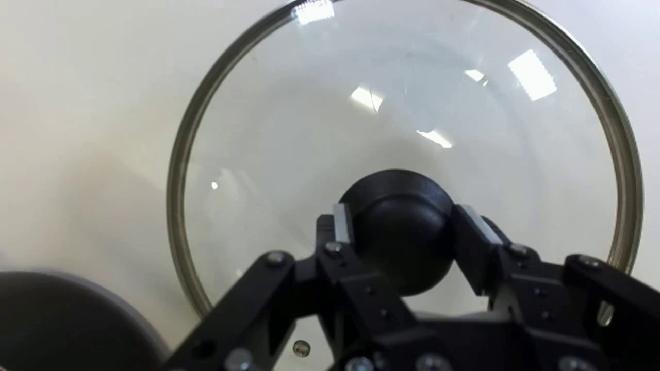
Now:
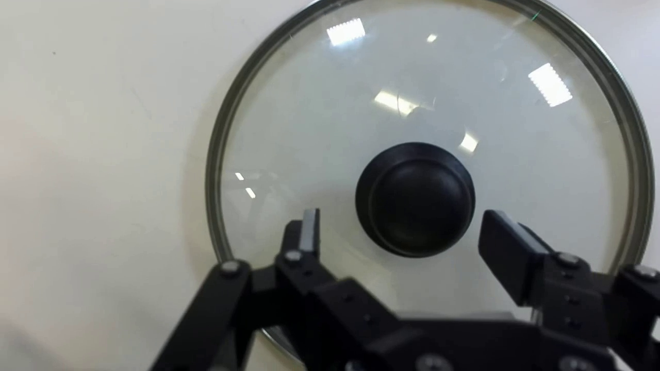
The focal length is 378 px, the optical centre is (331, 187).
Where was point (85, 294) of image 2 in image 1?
[22, 199]
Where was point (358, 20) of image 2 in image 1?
out of view
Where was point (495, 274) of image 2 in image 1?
on the gripper
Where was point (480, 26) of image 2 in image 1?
out of view
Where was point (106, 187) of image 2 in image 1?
[39, 105]
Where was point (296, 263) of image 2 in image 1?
on the gripper
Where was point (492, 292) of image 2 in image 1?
hidden
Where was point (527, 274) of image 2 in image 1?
on the gripper
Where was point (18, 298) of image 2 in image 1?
out of view
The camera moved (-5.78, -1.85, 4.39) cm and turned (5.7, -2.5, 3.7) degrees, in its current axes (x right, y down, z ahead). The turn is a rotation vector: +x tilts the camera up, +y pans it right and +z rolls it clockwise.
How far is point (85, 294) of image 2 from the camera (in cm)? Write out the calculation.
Match in image 1: (22, 199)
Lens distortion: small
Corrected for the turn = (22, 199) rotated by (-5.7, 2.5, -3.7) degrees = (48, 255)
Parallax in y = 255 - 294 = -39 px
Pixels from centre = 255 - 187 = 68 px
Depth = (focal length * move down - pixels from centre * move ahead) / parallax = (378 * (-1.85) - 68 * 4.39) / (-39) = (-699.3 - 298.52) / (-39) = -997.82 / (-39) = 25.6 cm
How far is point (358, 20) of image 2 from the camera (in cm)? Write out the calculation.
Match in image 1: out of view, so can't triangulate
Depth by eye ≈ 22.2 cm
